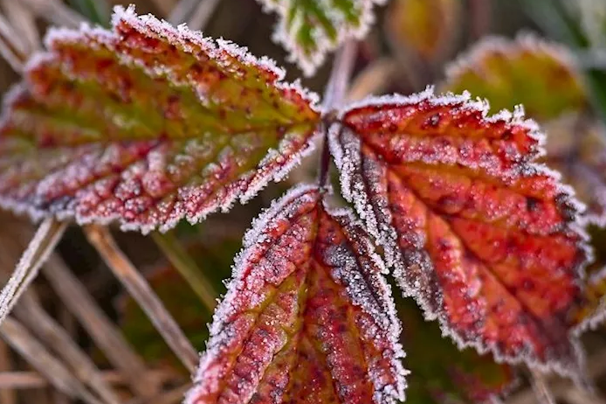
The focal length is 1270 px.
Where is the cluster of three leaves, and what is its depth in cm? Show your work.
Location: (299, 251)
Opposite edges: (36, 59), (572, 367)
Size in pixels = √((572 − 36)² + (367 − 59)²) = 618 px
Physical size ≈ 8.5 cm
Distance from the camera = focal length × physical size / size in pixels = 1270 × 8.5 / 618 = 17.5 cm
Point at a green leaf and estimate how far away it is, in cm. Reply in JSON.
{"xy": [141, 126], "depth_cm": 18.5}
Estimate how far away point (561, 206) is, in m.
0.177
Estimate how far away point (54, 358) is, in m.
0.207
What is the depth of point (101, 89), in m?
0.188
